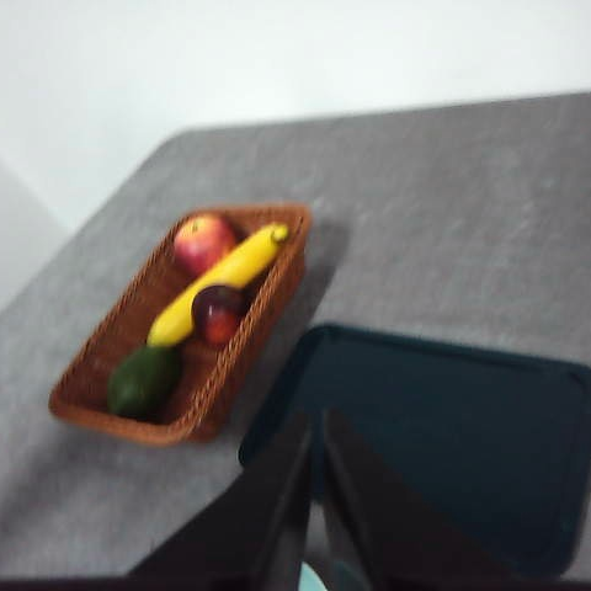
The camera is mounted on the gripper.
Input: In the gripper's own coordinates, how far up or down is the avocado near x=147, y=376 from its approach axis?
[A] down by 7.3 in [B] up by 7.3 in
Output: A
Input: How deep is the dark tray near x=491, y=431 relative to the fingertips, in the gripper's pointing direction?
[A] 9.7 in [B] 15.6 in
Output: A
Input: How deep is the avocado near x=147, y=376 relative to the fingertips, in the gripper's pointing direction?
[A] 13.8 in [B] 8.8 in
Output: A
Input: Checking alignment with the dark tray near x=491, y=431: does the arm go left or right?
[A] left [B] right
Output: B
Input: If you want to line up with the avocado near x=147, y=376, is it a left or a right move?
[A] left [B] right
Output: A
